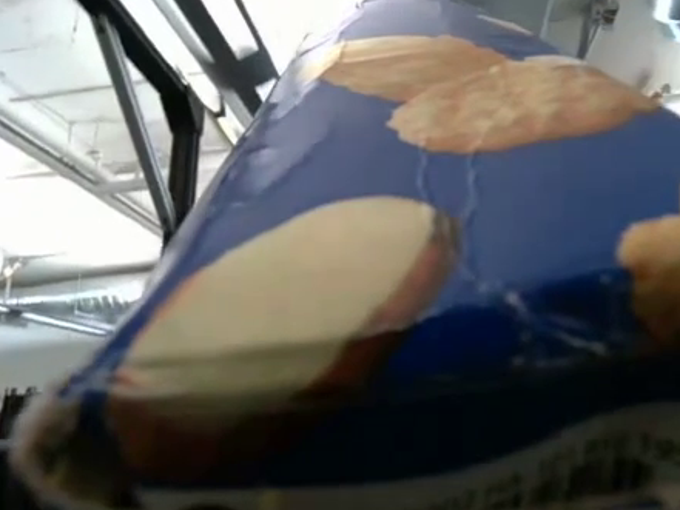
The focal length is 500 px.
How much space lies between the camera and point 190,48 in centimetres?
153.4

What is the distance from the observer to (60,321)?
519.1 cm

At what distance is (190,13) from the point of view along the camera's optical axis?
4.588 feet

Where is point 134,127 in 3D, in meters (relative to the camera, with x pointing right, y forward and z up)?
(-0.294, 0.747, 0.185)

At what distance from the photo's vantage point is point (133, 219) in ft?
13.160

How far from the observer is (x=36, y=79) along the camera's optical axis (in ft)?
9.816

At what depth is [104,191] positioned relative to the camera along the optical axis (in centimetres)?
364.0

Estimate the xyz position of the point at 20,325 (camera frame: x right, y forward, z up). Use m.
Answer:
(-3.142, 5.211, -0.702)

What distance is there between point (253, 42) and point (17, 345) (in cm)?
488.2

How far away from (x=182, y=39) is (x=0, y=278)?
472.5cm

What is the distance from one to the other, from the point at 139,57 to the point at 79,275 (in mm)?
5166

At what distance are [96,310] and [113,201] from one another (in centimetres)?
205.5

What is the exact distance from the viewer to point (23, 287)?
521.8 centimetres

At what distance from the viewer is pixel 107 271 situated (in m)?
5.397

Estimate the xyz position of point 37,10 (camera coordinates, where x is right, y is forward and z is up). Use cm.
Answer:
(-147.0, 255.6, 120.2)

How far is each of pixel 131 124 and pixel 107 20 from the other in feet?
0.448

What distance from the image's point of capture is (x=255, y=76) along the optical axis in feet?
5.440

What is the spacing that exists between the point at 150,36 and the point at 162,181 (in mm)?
217
